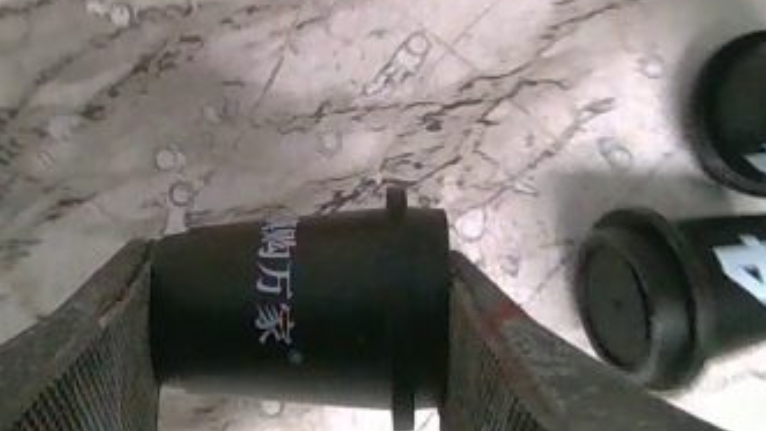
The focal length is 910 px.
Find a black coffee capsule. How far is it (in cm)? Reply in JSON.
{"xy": [672, 293], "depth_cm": 16.6}
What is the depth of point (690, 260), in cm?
16.8
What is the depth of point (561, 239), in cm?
19.8
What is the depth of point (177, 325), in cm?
13.1
